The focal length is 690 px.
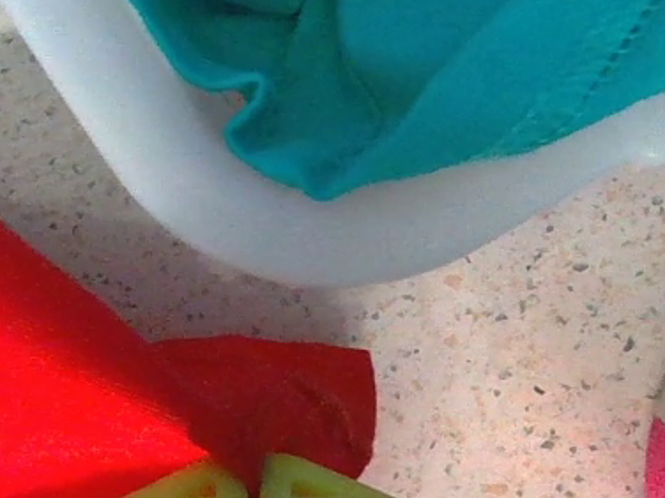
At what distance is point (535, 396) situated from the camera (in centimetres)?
20.5

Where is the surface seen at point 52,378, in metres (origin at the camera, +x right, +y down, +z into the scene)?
(-0.068, 0.032, 0.163)

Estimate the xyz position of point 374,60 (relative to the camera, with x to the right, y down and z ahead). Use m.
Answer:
(0.007, -0.032, 0.118)

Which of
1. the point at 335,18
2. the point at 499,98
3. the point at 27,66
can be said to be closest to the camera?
the point at 499,98

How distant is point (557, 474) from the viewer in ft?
0.68

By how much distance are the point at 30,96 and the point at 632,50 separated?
0.17m

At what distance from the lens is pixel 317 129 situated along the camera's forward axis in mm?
107

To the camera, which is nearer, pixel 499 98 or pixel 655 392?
pixel 499 98

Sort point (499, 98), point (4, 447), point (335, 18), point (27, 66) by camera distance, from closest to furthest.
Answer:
point (499, 98) < point (335, 18) < point (4, 447) < point (27, 66)

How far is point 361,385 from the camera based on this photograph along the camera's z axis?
189 mm

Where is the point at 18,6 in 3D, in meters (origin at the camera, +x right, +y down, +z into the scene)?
(-0.044, -0.034, 0.092)

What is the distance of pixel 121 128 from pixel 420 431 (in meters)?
0.14

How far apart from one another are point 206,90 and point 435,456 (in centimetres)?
13.9

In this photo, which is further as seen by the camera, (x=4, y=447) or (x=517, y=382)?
(x=517, y=382)

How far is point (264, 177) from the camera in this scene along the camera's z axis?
96 millimetres

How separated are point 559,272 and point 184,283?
10.7 cm

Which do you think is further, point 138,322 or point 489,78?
point 138,322

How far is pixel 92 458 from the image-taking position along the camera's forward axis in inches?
6.28

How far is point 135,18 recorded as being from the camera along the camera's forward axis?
0.10 metres

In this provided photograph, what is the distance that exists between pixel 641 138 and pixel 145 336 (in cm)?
14.4

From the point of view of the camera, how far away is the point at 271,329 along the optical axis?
200mm

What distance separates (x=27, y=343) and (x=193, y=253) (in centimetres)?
5.3

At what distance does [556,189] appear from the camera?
9.7 cm
